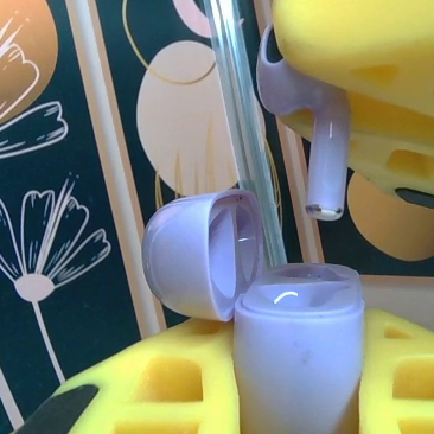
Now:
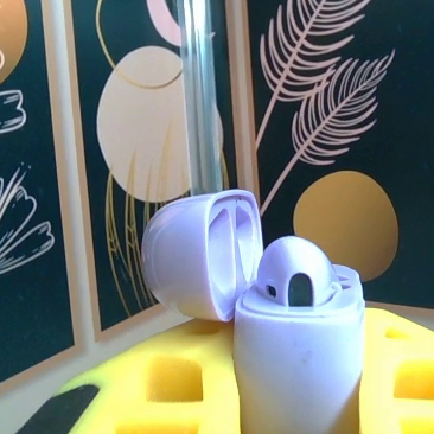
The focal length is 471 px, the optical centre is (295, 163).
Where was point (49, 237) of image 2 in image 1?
[105, 244]
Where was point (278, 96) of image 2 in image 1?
hidden
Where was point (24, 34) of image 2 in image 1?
[55, 45]
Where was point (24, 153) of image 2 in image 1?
[70, 163]
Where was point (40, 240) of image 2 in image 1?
[97, 247]
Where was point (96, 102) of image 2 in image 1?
[134, 104]
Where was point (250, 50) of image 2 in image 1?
hidden
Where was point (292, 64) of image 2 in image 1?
hidden
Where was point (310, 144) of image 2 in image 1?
hidden
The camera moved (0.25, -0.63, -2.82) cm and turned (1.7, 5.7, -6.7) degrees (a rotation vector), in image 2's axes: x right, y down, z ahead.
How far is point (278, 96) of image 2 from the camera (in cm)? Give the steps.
Same point in image 1: hidden, so can't triangulate
Depth ≈ 77.0 cm
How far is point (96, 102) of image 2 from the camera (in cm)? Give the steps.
Same point in image 1: (134, 104)
Lens distortion: small
Without the rotation = (134, 104) rotated by (-1.7, -5.7, 6.7) degrees = (88, 94)
Parallax in x = 88 − 96 = -8 px, too small to triangulate
Depth ≈ 65.8 cm
